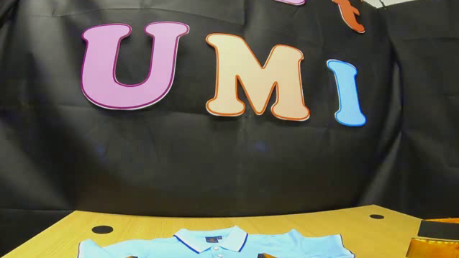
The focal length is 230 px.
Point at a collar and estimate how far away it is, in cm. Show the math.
Pixel: (234, 235)
Edges: (178, 240), (246, 238)
Size in pixels = √((246 - 178)² + (240 - 238)²) = 68 px
Physical size ≈ 14.9 cm
Distance = focal length · physical size / size in pixels = 230 · 14.9 / 68 = 50.4 cm
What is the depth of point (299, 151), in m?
0.657
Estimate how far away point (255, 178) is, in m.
0.652
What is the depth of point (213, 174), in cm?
63.9
